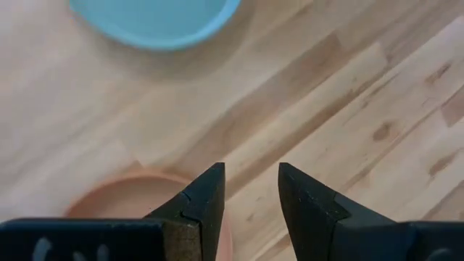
Q: Tell me the distance from the viewpoint to the light blue plate at x=156, y=17.
A: 23.6 cm
Q: How far is the terracotta plate at x=138, y=196 from me, looking through this camera?
A: 25.3 cm
Q: Is the light blue plate at x=156, y=17 within 5 cm of the gripper's line of approach? Yes or no?
A: no
